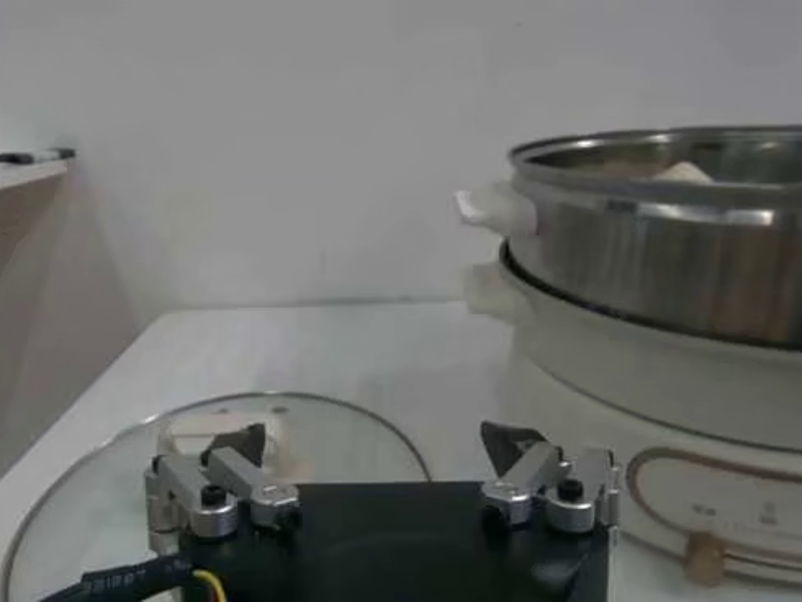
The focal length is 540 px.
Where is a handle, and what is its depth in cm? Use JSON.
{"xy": [493, 208], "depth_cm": 33.4}
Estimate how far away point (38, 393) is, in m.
0.825
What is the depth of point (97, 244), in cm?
72.6
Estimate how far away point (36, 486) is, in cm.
41.8
